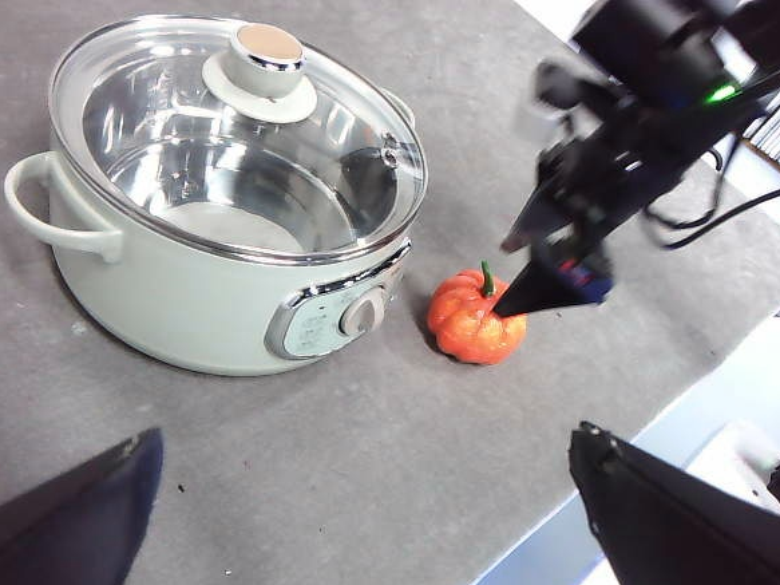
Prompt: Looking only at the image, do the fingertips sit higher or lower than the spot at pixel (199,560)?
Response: Higher

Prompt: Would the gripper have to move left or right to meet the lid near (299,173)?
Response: left

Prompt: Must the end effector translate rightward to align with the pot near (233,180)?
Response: No

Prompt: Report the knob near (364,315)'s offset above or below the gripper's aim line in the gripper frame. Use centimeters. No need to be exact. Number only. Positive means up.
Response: -7

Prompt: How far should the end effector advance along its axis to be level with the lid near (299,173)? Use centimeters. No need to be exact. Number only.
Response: 39

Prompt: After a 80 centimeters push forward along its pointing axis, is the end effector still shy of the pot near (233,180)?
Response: No

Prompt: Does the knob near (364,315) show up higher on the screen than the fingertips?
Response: Yes

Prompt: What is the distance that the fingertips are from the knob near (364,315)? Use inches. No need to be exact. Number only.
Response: 11

